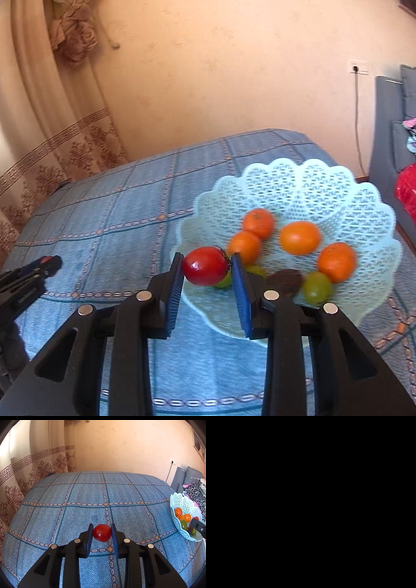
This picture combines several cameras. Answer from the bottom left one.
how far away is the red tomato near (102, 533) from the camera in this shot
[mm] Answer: 107 millimeters
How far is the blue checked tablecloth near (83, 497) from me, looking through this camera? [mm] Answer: 248 millimeters
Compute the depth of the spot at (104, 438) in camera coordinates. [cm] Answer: 69.8 centimeters
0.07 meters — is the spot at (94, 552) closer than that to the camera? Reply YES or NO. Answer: NO
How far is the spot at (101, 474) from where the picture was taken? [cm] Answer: 40.3 centimeters
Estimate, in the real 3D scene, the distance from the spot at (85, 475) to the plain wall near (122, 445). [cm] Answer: 77.3 centimeters
